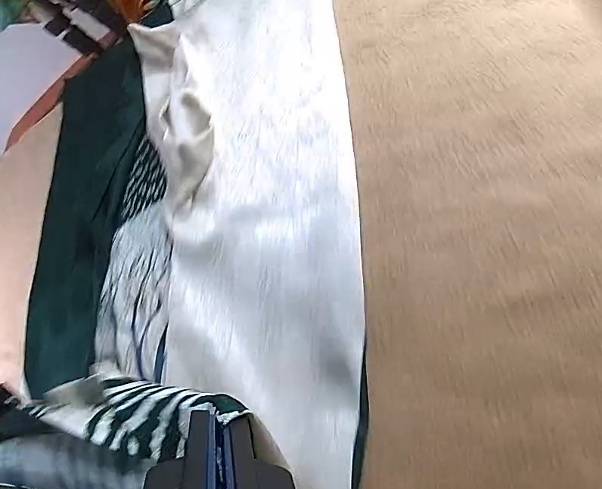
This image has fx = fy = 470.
What is the distance between the spot at x=114, y=205 and the garment located at x=259, y=253, measured point to point? Answer in a sentence. Measured in 3D, the distance from the spot at x=114, y=205 to the garment located at x=259, y=253 is 120 mm.
depth of the spot at x=114, y=205
Answer in a sentence. From the viewpoint of this photo, the spot at x=114, y=205 is 273 mm away.
Using depth, how far is the spot at x=153, y=248 from the spot at x=439, y=212? Answer in a sentence. Measured in 3D, the distance from the spot at x=153, y=248 to the spot at x=439, y=212 is 152 mm.
As seen in the photo, which lies farther from the camera: the spot at x=484, y=475 or the garment located at x=259, y=253? Answer in a sentence. Comparing how far the spot at x=484, y=475 and the garment located at x=259, y=253 are from the camera, the farther is the garment located at x=259, y=253.
